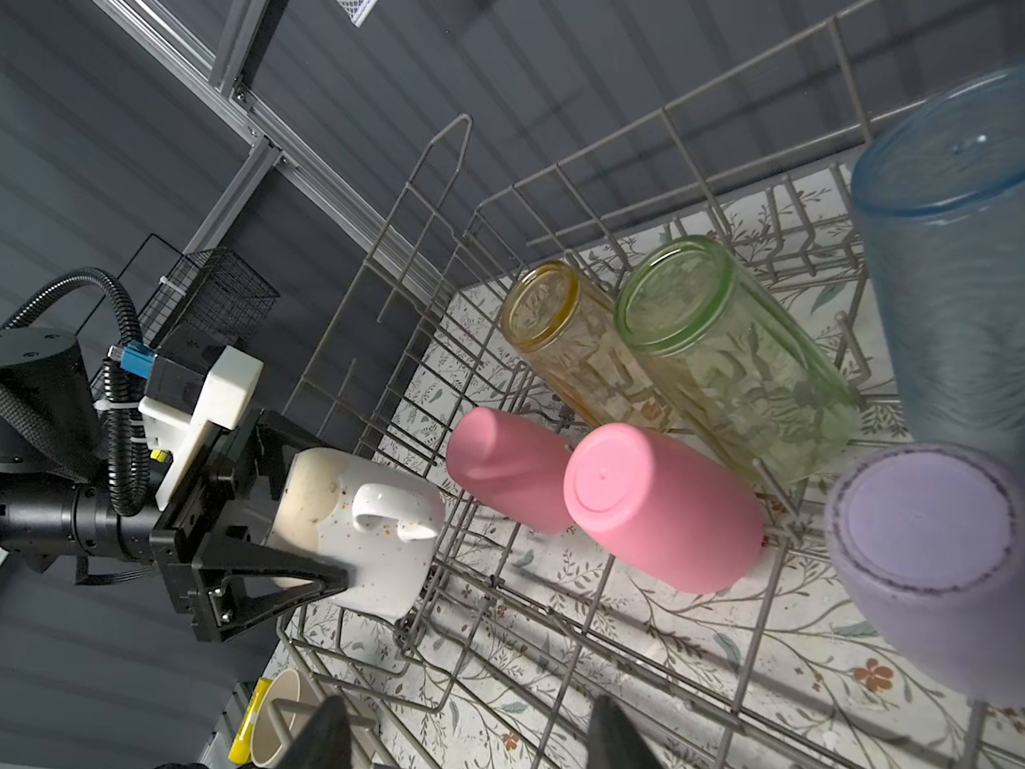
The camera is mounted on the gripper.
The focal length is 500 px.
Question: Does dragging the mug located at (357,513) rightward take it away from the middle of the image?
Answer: no

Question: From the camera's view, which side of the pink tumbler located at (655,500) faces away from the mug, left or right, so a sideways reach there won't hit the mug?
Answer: right

